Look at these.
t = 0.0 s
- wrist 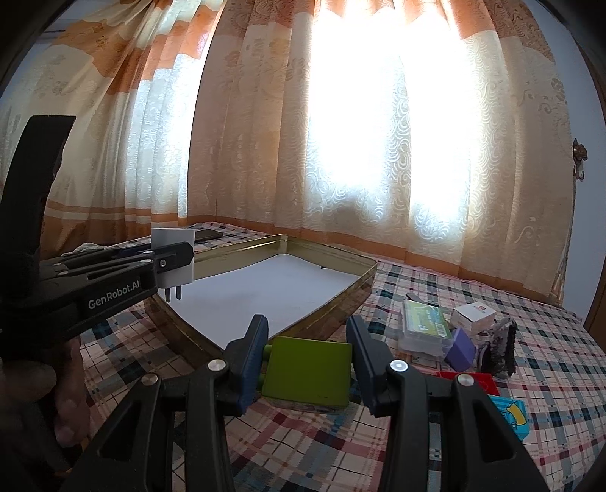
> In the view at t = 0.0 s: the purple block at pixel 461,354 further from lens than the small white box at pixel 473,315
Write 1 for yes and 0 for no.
0
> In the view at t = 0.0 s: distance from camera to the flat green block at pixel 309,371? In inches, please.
3.6 in
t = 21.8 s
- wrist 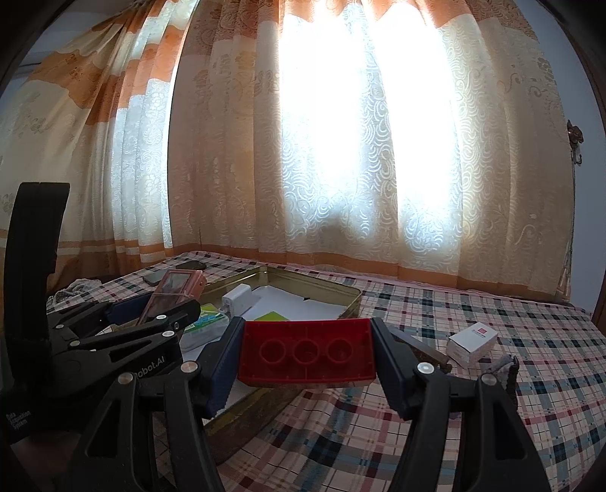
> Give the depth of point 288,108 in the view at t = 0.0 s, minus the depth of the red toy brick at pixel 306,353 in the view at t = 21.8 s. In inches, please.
15.9 in
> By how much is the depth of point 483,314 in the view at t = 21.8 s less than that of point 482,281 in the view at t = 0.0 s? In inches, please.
4.8 in
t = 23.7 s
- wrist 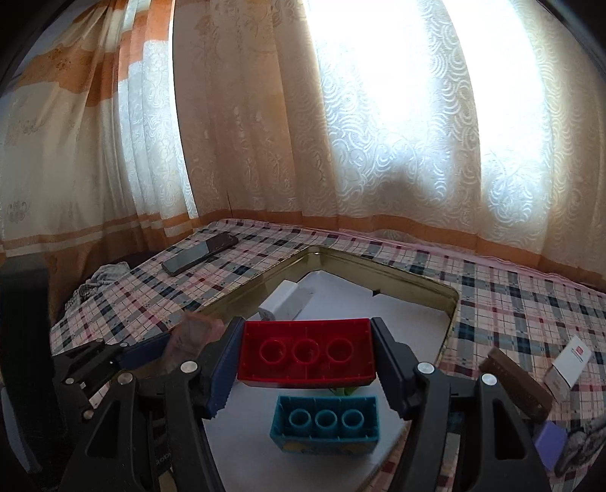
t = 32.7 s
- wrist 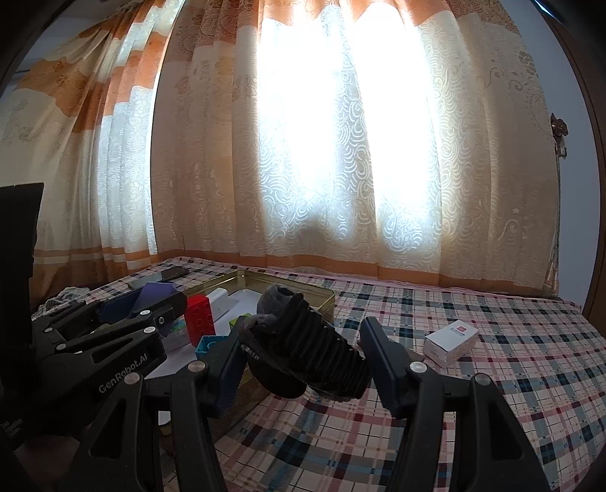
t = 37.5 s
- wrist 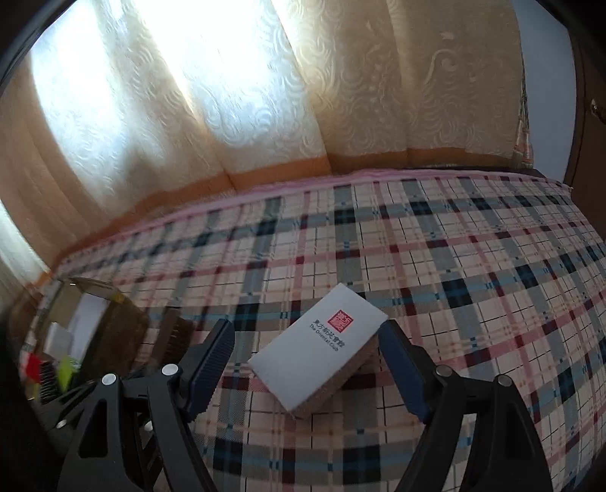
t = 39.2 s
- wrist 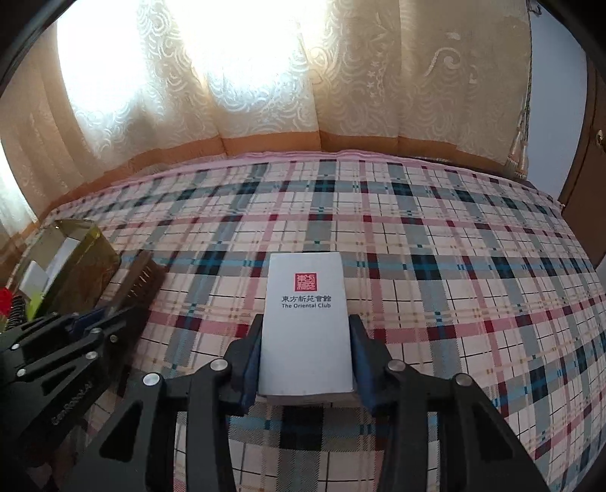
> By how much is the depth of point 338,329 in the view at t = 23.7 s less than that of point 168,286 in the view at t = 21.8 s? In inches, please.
2.8 in
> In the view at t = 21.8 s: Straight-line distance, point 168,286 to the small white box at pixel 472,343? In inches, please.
13.3 in
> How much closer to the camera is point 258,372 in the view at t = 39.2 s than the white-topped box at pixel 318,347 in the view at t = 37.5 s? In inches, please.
1.2 in
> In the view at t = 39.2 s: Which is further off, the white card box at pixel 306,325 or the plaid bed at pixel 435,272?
the plaid bed
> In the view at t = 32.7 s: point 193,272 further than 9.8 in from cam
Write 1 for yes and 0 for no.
1
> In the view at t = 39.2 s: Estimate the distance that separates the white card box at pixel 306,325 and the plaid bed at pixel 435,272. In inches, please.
4.3 in
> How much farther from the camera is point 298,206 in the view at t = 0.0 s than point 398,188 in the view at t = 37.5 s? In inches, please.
13.6 in
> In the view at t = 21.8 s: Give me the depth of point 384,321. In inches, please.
13.2 in
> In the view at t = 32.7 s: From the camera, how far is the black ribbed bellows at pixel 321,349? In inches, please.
3.4 in
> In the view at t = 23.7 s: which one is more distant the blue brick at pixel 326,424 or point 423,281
point 423,281
